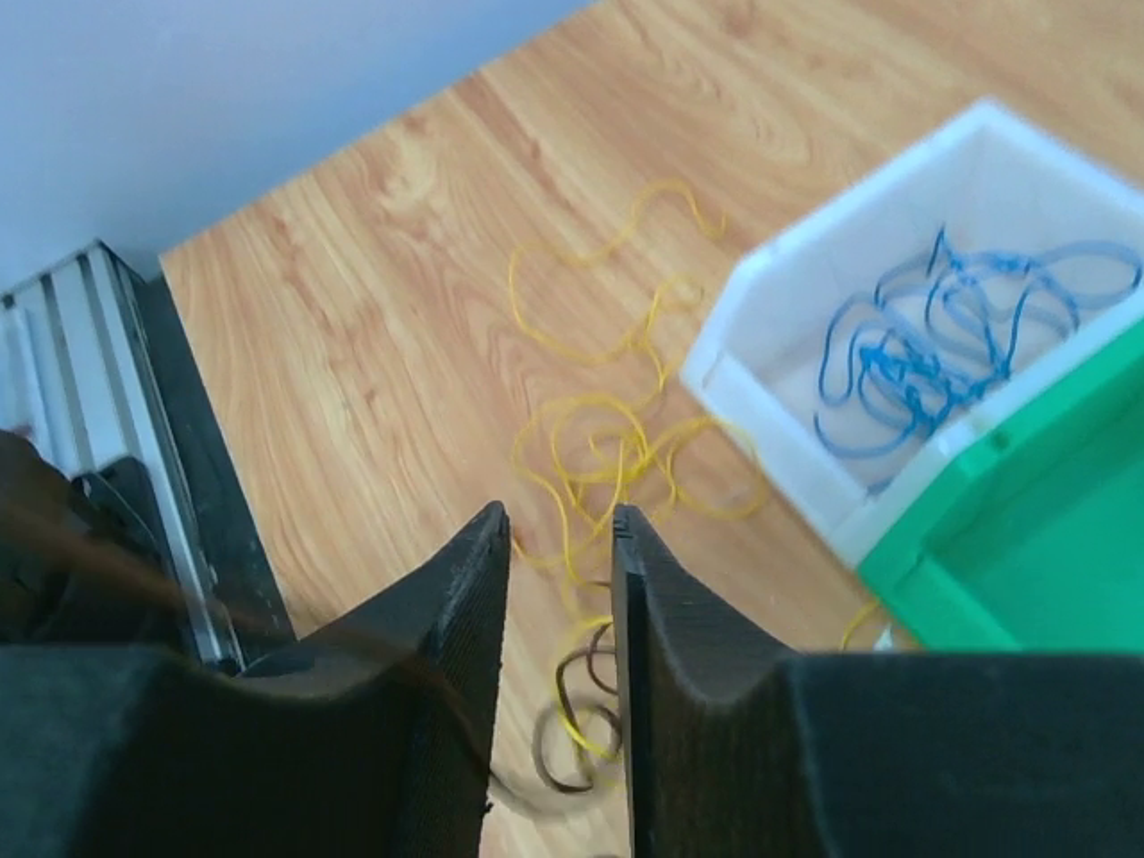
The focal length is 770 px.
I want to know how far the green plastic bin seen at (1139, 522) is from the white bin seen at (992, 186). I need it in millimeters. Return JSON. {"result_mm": 161}
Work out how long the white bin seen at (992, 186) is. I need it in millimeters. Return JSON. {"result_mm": 181}
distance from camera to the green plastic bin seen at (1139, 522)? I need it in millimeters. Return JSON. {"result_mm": 318}
